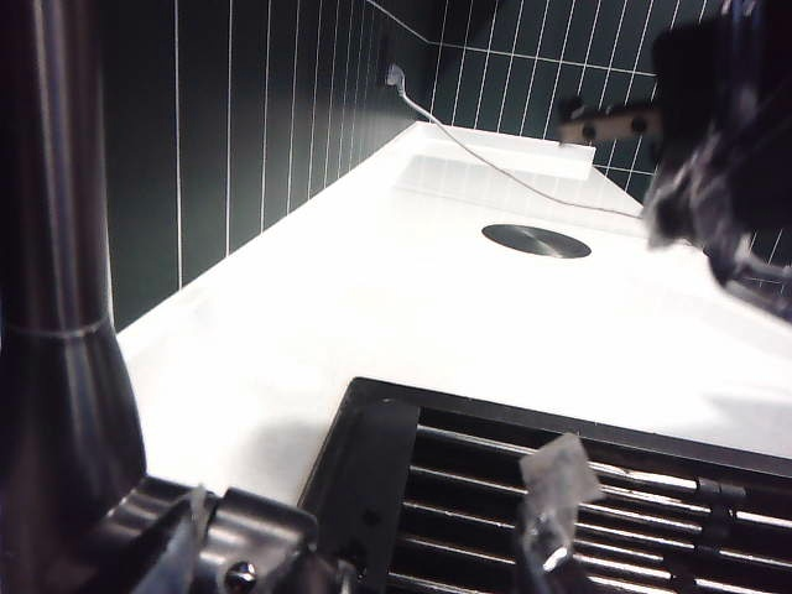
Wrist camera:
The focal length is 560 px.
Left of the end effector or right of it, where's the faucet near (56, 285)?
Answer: left
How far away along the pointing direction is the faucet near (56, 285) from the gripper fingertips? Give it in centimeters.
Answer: 5.6 cm
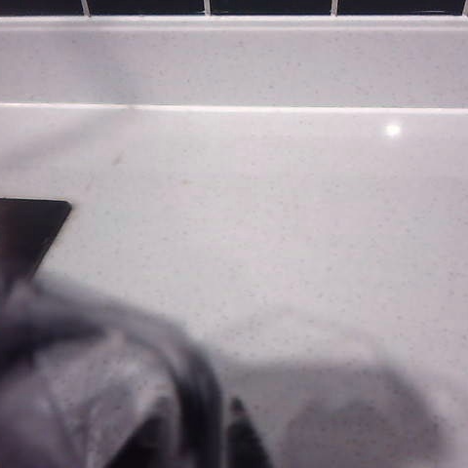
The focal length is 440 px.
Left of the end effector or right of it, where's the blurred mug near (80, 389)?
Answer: left
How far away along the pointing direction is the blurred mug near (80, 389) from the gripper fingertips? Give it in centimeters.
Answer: 3.9 cm
